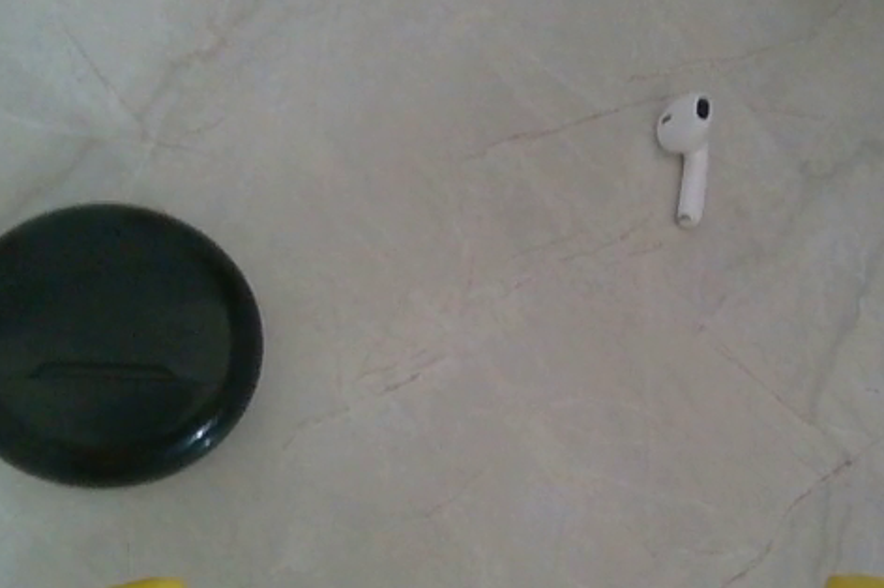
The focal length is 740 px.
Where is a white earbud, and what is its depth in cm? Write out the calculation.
Location: (682, 130)
Edge pixels: (684, 96), (684, 225)
Apparent span = 225 − 96 = 129 px
Real span ≈ 3.2 cm
Distance from the camera = focal length × real span / apparent span = 740 × 3.2 / 129 = 18.4 cm
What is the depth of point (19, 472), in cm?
12.9
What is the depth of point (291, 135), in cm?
15.7
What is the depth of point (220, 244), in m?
0.15
